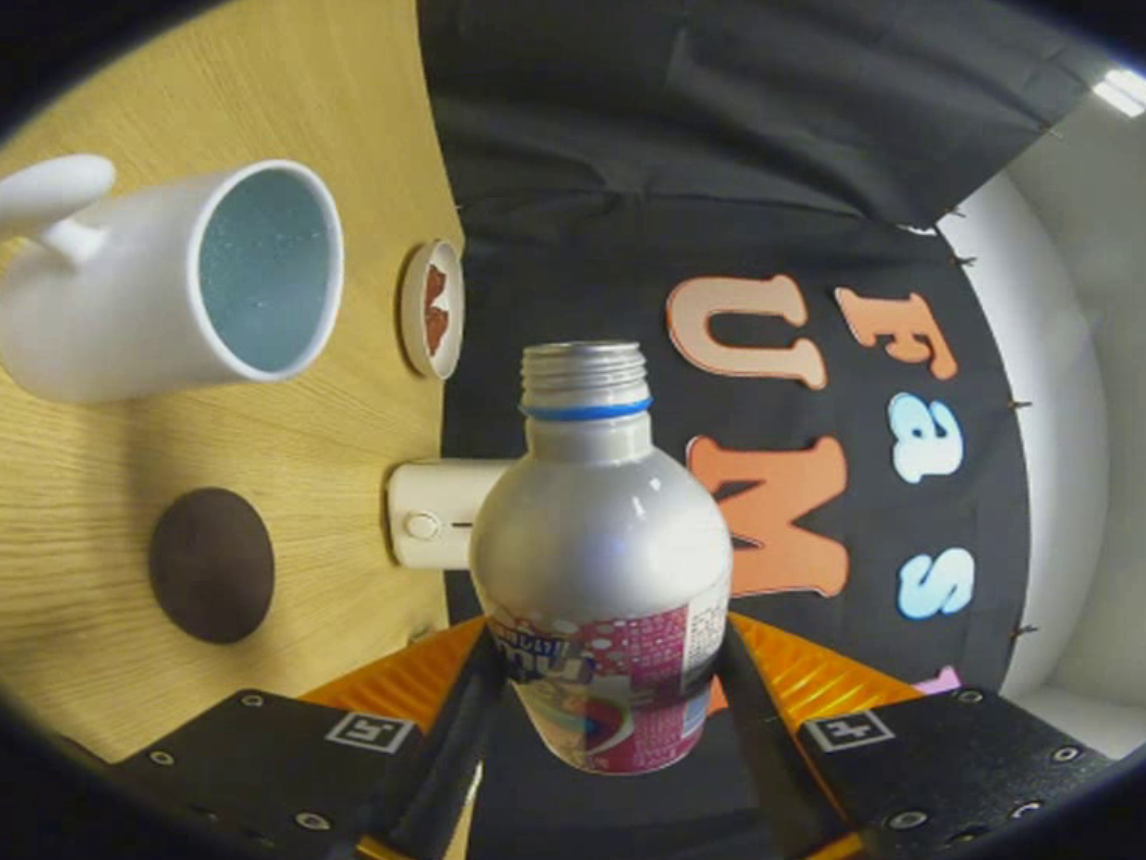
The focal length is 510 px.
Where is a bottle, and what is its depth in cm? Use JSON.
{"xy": [602, 532], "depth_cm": 10.4}
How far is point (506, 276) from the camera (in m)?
0.852
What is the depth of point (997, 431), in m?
0.866
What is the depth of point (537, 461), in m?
0.115
